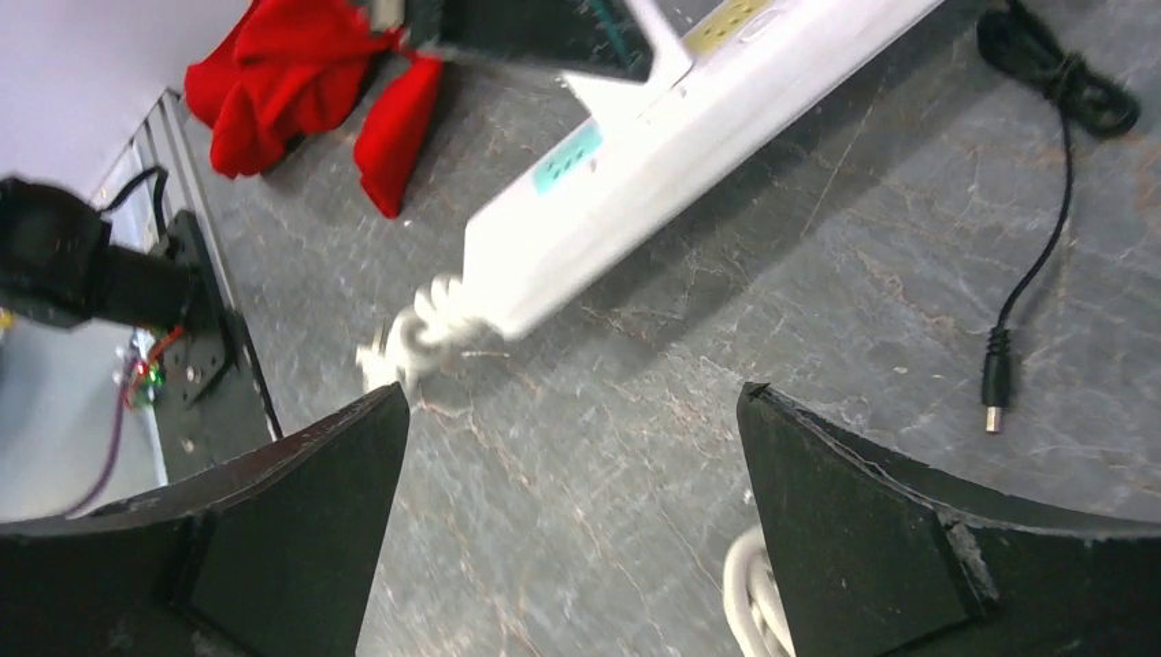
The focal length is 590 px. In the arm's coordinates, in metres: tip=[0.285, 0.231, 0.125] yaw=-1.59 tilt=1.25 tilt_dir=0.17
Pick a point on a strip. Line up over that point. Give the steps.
Strip: at (657, 149)
Going straight down, the gripper lands at: (710, 446)
Error right in the picture ~ 0.012 m, after correcting for the viewing angle (in raw pixels, the point is left of the landing spot)
Error up in the picture ~ 0.093 m
Picture right, in the arm's axes = (cos(yaw), sin(yaw)) = (cos(-1.59), sin(-1.59)) = (-0.019, -1.000)
Picture up, in the arm's axes = (-sin(yaw), cos(yaw)) = (1.000, -0.019)
Move = error right * picture right + error up * picture up = 0.012 * (-0.019, -1.000) + 0.093 * (1.000, -0.019) = (0.093, -0.014) m
Goal = tip + move = (0.285, 0.231) + (0.093, -0.014) = (0.378, 0.217) m
Distance to move = sqrt(0.093**2 + (-0.014)**2) = 0.094 m
Lined up already (within 0.02 m)? 0.094 >= 0.02, so no
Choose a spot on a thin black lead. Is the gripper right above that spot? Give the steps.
Thin black lead: at (1016, 292)
Going straight down, the gripper lands at: (710, 446)
Error right in the picture ~ 0.112 m
Error up in the picture ~ 0.041 m
Picture right, in the arm's axes = (cos(yaw), sin(yaw)) = (cos(-1.59), sin(-1.59)) = (-0.019, -1.000)
Picture up, in the arm's axes = (-sin(yaw), cos(yaw)) = (1.000, -0.019)
Move = error right * picture right + error up * picture up = 0.112 * (-0.019, -1.000) + 0.041 * (1.000, -0.019) = (0.039, -0.113) m
Goal = tip + move = (0.285, 0.231) + (0.039, -0.113) = (0.324, 0.118) m
Distance to move = sqrt(0.039**2 + (-0.113)**2) = 0.120 m
Lined up (within 0.02 m)? 0.120 >= 0.02, so no
